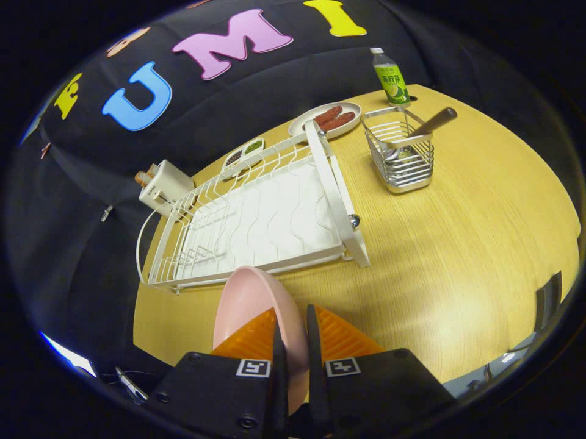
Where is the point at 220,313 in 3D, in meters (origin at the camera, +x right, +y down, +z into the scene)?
(-0.091, 0.131, 0.210)

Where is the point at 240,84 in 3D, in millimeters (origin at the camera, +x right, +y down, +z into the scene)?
(-179, -525, 506)

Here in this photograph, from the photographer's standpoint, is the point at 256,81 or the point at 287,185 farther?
the point at 256,81

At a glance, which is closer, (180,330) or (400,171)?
(400,171)

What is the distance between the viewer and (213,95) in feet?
1.697

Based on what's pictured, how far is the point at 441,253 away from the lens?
0.602 feet

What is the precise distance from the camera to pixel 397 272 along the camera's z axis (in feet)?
0.662

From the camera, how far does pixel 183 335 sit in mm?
289

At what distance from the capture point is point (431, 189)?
235mm

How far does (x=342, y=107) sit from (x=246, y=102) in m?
0.333

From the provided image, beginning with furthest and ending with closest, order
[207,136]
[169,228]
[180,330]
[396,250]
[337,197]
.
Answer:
[207,136] > [169,228] > [180,330] > [396,250] > [337,197]

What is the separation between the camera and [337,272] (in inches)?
9.47

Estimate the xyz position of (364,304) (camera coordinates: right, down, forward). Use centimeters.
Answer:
(8.2, 11.1, 19.8)

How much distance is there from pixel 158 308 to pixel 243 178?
0.468 m

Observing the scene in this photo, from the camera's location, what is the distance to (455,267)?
16.4cm

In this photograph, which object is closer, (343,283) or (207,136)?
(343,283)

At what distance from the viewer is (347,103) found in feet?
1.434

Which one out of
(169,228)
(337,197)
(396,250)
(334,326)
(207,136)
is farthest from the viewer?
(207,136)

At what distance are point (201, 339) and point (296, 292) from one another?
0.695ft

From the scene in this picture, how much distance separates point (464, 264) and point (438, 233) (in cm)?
5.8

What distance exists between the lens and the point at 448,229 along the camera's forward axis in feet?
0.631

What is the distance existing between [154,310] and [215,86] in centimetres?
82.3

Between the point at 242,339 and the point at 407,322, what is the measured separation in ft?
0.567
